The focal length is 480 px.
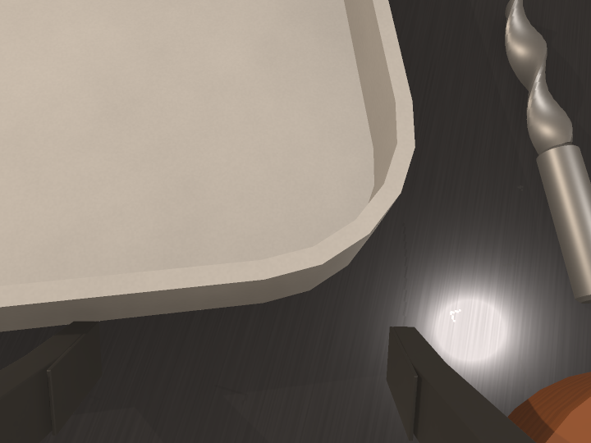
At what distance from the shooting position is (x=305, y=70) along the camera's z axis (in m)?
0.152

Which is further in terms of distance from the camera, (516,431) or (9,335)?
(9,335)

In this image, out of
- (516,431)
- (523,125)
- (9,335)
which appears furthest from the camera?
(523,125)

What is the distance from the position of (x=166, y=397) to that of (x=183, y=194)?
5.4 cm

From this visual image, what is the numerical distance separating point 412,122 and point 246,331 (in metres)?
0.068

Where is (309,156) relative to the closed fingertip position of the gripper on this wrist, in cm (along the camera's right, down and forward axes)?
(1.6, -5.0, 3.0)

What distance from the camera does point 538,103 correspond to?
0.147 metres

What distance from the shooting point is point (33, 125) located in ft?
0.455

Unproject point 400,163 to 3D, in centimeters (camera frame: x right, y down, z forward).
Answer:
(2.5, -1.4, 11.5)

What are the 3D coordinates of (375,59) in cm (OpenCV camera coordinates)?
(2.2, -4.5, 13.4)

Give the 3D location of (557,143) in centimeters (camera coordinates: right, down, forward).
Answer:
(7.8, -2.3, 14.2)

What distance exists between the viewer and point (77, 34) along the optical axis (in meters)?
0.151

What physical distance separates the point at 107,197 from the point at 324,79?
7.5cm

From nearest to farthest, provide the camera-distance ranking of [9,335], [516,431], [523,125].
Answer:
1. [516,431]
2. [9,335]
3. [523,125]

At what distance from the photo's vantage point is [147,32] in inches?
6.02

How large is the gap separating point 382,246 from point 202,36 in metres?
0.088

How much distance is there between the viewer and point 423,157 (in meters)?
0.148

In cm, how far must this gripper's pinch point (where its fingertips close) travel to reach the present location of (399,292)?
4.7

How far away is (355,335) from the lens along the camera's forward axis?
0.419 feet

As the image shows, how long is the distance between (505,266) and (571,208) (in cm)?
2.4

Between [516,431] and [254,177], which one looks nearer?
[516,431]

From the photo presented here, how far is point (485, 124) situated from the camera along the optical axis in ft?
0.504

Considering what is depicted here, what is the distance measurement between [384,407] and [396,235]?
47mm

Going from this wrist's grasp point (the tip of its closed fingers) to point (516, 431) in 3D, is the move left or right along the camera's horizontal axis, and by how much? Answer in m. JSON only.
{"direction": "right", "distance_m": 0.045}

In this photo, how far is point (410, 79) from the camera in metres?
0.158
